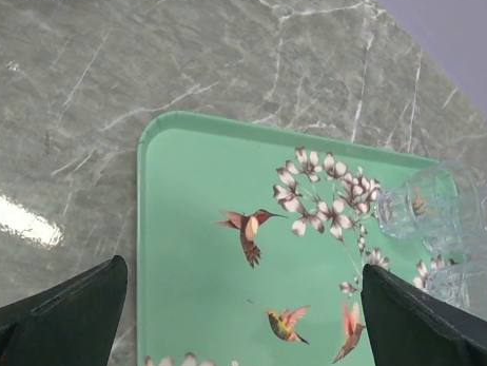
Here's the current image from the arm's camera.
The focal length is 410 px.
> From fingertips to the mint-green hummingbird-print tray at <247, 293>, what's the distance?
Close to 0.248 m.
